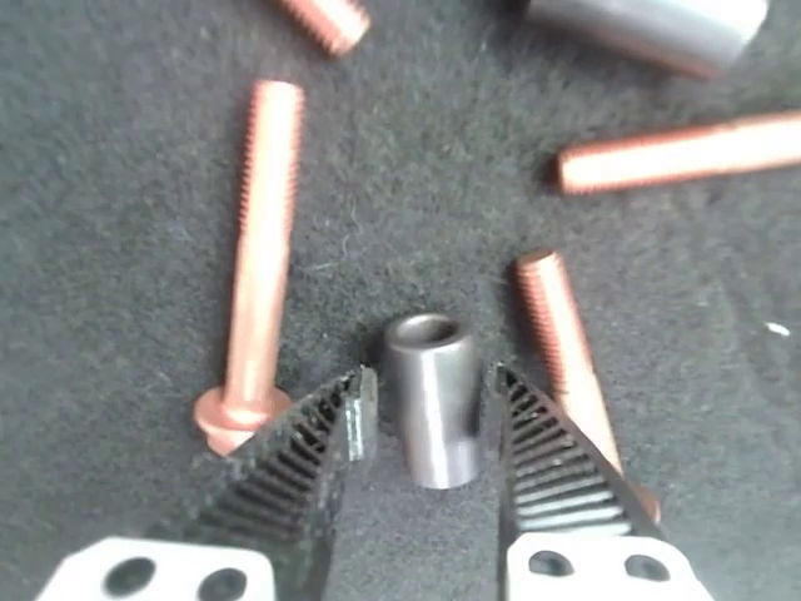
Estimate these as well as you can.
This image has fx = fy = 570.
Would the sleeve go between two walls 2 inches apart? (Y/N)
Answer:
Y
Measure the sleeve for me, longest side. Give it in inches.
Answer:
About 1.5 inches, I think.
